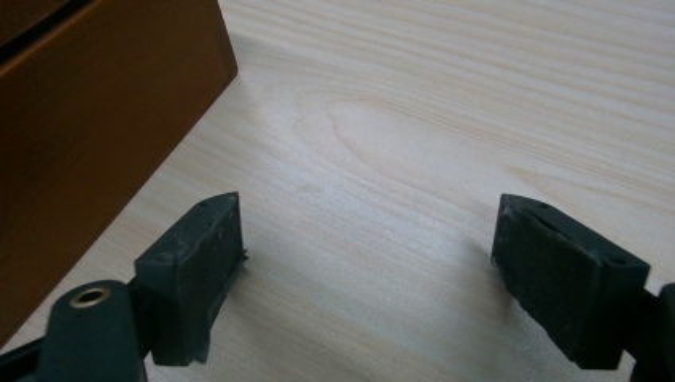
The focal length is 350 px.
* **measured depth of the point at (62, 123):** 8.5 cm
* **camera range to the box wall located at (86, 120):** 9.0 cm
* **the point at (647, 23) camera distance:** 15.8 cm
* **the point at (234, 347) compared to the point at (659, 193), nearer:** The point at (234, 347)
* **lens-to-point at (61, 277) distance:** 10.1 cm
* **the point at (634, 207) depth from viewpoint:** 11.1 cm
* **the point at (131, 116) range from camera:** 10.3 cm
